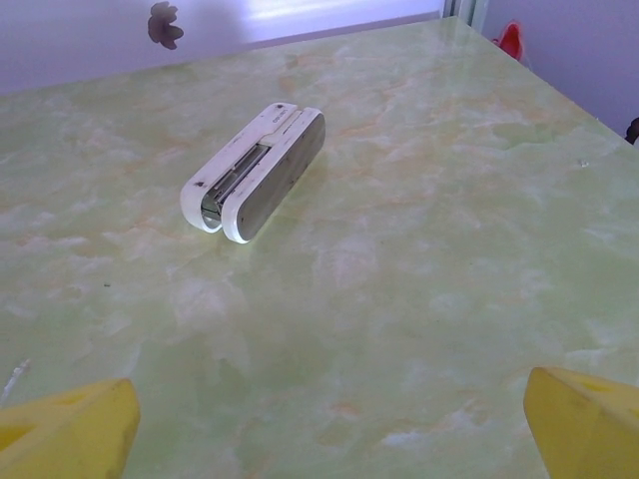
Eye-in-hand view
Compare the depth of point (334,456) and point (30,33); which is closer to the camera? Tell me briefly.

Point (334,456) is nearer the lens.

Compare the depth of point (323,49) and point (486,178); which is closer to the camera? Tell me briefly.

Point (486,178) is nearer the lens.

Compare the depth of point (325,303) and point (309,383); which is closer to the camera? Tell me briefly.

Point (309,383) is nearer the lens.

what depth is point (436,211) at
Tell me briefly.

0.220 m or so.

